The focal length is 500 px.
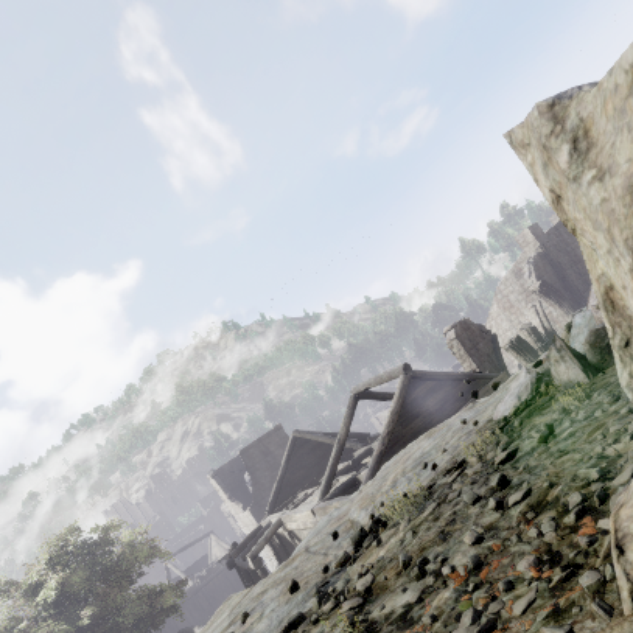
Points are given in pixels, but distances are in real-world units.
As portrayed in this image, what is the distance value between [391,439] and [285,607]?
45.4ft

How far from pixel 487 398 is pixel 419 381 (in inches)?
507

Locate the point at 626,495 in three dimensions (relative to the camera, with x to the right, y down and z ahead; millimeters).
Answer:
(1035, 599, 1521)

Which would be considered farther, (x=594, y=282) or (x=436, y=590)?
(x=436, y=590)

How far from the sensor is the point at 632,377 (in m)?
1.65

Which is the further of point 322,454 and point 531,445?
point 322,454

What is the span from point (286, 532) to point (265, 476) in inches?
558

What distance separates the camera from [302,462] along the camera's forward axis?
3020cm

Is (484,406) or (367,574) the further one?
(484,406)

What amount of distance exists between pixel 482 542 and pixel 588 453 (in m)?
0.78

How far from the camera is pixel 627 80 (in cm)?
109

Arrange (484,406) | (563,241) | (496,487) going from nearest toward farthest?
1. (496,487)
2. (484,406)
3. (563,241)

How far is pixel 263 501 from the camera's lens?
121 feet

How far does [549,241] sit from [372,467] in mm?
25319

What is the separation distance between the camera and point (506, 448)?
3.50 meters

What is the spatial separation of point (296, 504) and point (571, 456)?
23.6 m

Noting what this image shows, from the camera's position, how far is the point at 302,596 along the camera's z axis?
4.07m

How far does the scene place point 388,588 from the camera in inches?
102

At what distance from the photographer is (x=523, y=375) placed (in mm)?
4778

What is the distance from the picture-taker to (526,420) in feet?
13.0

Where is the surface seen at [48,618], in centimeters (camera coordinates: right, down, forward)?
(-1378, 1573, 2498)

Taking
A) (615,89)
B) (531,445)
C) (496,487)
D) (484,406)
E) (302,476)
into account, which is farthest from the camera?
(302,476)

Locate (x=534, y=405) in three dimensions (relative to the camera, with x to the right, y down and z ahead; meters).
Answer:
(1.96, 0.81, 4.25)
